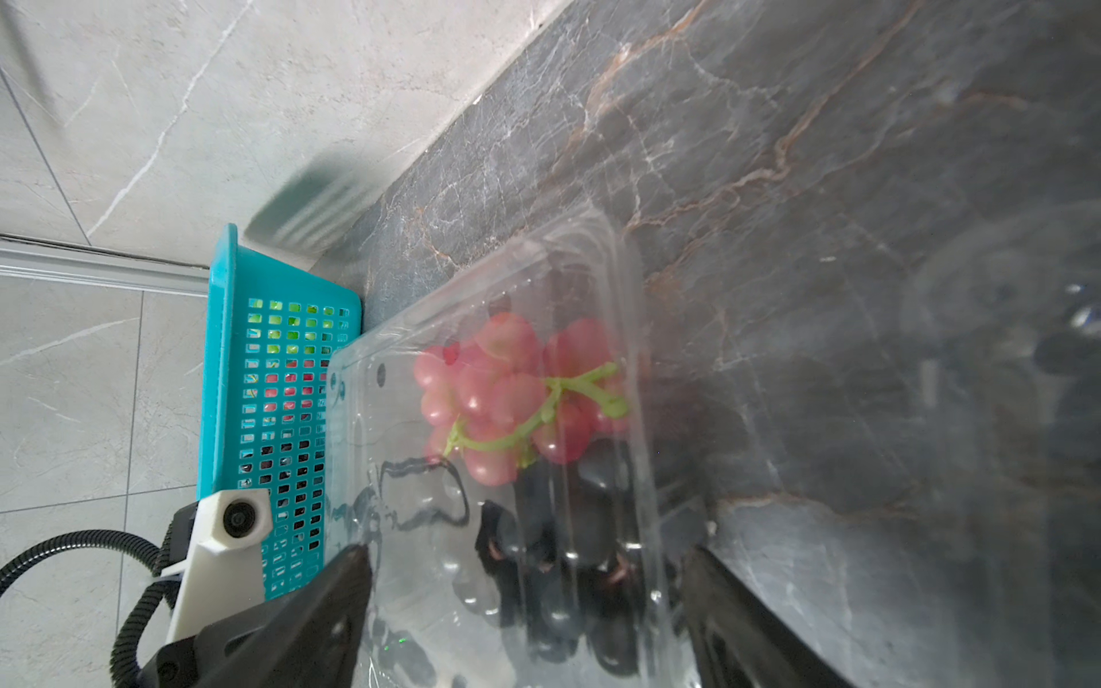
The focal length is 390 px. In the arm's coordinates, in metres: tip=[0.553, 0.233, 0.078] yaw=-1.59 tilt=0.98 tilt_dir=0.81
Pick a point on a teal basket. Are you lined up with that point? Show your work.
Teal basket: pixel (280, 316)
Going straight down, the gripper lands at: (662, 516)
Offset right in the picture ≈ -0.275 m
Offset up in the picture ≈ 0.097 m
Picture right, in the arm's axes = (cos(yaw), sin(yaw)) = (cos(-1.59), sin(-1.59)) = (-0.019, -1.000)
Picture up, in the arm's axes = (-sin(yaw), cos(yaw)) = (1.000, -0.019)
Move = offset right × picture right + offset up × picture up = -0.275 × (-0.019, -1.000) + 0.097 × (1.000, -0.019) = (0.102, 0.273) m
Goal = tip + move = (0.553, 0.233) + (0.102, 0.273) = (0.655, 0.506) m
Distance to move = √(0.102² + 0.273²) = 0.291 m
Lined up (within 0.02 m)? 0.291 ≥ 0.02, so no
